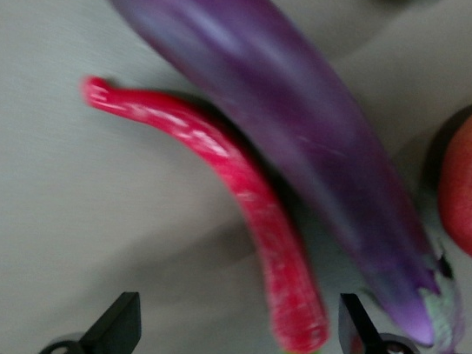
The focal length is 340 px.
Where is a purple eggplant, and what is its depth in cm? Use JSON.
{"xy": [211, 25], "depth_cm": 10.0}
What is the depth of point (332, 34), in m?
0.142
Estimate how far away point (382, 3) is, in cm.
14.0
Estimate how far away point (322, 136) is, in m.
0.114
